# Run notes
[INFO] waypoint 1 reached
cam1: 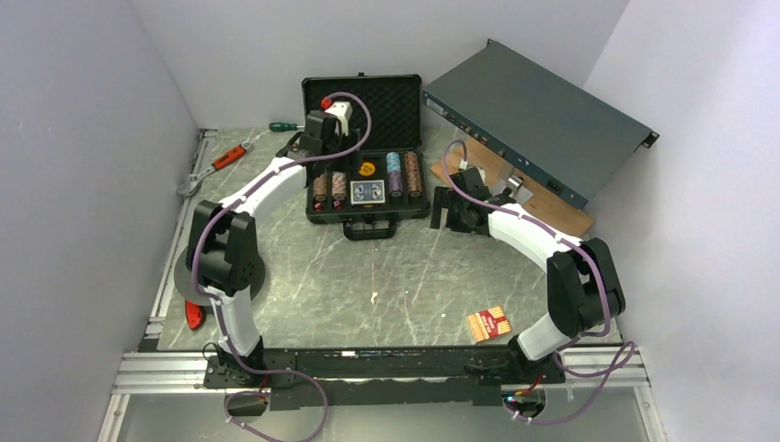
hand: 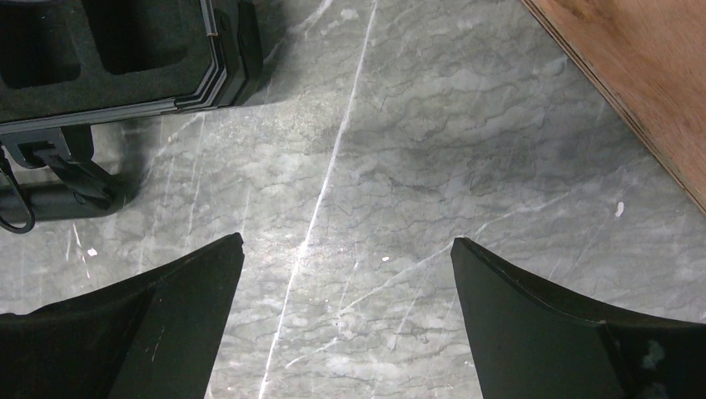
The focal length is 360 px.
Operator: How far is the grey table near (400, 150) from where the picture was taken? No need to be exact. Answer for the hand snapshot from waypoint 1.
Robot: 20cm
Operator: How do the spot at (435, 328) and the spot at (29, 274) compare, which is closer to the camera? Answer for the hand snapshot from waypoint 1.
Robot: The spot at (435, 328)
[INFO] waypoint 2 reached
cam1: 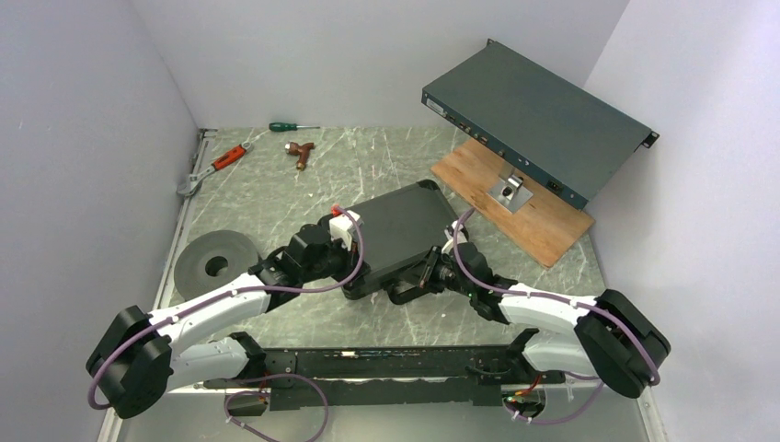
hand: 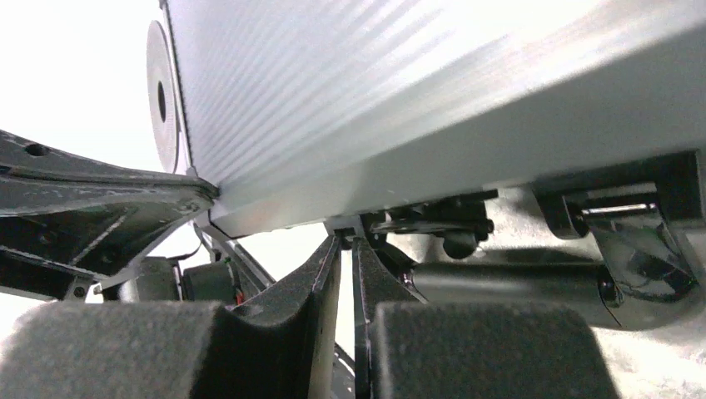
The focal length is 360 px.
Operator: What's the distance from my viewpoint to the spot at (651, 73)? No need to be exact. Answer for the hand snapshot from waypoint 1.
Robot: 16cm
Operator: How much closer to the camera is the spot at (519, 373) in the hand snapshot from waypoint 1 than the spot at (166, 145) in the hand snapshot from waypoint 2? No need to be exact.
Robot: 40cm
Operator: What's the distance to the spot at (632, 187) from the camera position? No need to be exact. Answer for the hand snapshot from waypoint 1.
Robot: 19cm
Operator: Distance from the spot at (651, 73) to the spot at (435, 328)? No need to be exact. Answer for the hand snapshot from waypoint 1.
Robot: 17cm
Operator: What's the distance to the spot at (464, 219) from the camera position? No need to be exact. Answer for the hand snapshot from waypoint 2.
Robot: 13cm
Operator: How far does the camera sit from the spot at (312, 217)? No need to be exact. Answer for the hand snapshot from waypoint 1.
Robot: 22cm
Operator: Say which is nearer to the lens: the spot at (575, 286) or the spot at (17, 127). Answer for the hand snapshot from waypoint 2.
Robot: The spot at (575, 286)
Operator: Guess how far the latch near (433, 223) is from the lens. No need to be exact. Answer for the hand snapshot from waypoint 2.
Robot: 13cm
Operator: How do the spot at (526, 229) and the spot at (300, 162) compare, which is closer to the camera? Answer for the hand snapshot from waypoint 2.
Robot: The spot at (300, 162)
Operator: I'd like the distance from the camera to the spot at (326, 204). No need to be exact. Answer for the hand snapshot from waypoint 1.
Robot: 21cm
